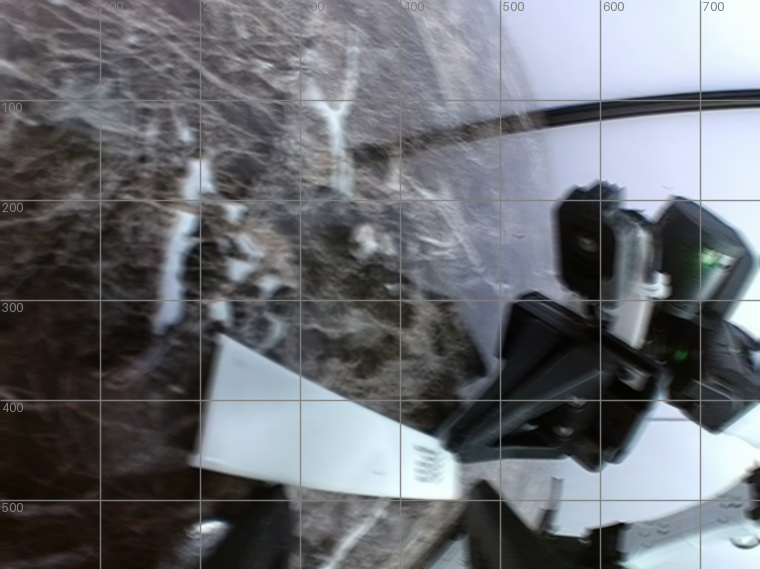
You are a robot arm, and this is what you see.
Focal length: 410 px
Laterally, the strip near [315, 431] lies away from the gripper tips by 1.7 cm left.
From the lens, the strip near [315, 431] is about 10.6 cm away.
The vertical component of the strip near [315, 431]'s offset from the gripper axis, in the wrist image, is 0.8 cm up.
